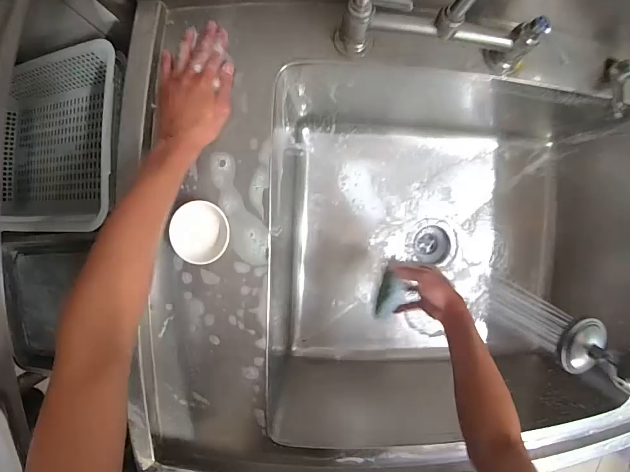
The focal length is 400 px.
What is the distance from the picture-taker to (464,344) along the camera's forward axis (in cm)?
52.2

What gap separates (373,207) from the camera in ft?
2.75

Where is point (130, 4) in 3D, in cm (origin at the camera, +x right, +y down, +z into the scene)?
(-24.9, -30.5, 42.2)

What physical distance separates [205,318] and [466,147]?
0.67 m

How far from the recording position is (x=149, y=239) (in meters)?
0.35

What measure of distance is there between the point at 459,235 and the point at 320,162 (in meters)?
0.35

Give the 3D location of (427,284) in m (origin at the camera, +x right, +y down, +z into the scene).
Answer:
(0.178, 0.078, 0.611)

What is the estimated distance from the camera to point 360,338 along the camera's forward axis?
858 millimetres

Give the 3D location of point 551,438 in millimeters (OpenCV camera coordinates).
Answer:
(398, 351, 521)

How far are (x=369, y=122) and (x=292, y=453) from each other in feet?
2.26

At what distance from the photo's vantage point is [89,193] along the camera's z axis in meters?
0.66

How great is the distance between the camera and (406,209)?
0.84m

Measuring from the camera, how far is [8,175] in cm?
63.3

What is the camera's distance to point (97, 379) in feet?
0.81

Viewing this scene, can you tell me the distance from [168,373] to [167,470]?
0.497ft

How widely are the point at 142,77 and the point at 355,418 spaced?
82.4 cm

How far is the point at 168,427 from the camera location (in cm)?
49.8

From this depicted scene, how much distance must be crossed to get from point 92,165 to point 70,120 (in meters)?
0.11
